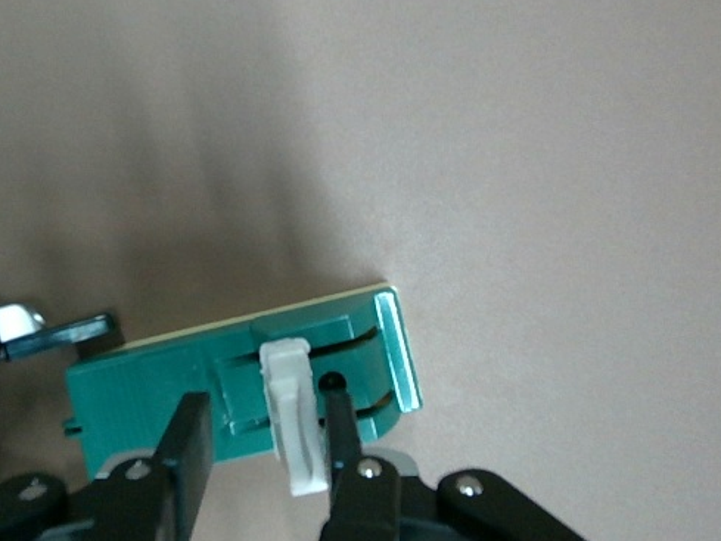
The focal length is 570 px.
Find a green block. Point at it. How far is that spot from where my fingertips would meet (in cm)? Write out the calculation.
Where the fingertips would meet: at (261, 432), depth ≈ 16.4 cm
Green block: at (126, 391), depth ≈ 19.5 cm
Ahead = object depth - fingertip depth = 19.5 - 16.4 = 3.1 cm
Right of the fingertips ≈ -4.8 cm
Down from the fingertips ≈ -0.3 cm
Distance = sqrt(ahead^2 + right^2 + down^2) = sqrt(3.1^2 + (-4.8)^2 + (-0.3)^2) = 5.7 cm
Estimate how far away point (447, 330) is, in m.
0.22
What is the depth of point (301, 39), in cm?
22.4
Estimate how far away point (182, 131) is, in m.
0.22
